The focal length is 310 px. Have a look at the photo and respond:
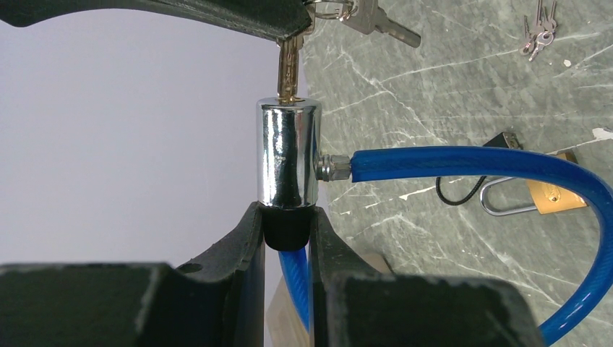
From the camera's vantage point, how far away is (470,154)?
0.399 feet

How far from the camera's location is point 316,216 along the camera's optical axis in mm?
124

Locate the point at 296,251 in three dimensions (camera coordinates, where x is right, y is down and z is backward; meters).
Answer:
(-0.004, 0.030, -0.125)

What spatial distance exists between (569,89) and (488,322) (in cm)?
39.8

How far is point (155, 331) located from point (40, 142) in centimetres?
76.5

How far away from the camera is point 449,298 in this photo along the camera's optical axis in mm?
32

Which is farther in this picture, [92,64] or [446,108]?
[92,64]

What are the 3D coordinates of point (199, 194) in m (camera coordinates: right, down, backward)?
(-0.239, 0.042, -0.699)

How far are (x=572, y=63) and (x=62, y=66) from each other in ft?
2.806

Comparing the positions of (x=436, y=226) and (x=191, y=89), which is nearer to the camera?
(x=436, y=226)

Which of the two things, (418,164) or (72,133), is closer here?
(418,164)

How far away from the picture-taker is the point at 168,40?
0.751 m

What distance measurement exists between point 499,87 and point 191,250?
623mm

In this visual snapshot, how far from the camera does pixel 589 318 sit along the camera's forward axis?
0.318 metres

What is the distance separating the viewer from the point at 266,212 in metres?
0.122

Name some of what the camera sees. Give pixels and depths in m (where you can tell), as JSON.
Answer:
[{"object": "spare key", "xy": [376, 17], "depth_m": 0.129}, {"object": "blue cable", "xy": [470, 163]}]

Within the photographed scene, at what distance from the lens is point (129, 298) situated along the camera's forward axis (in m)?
0.032

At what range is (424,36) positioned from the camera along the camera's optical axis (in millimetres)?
485
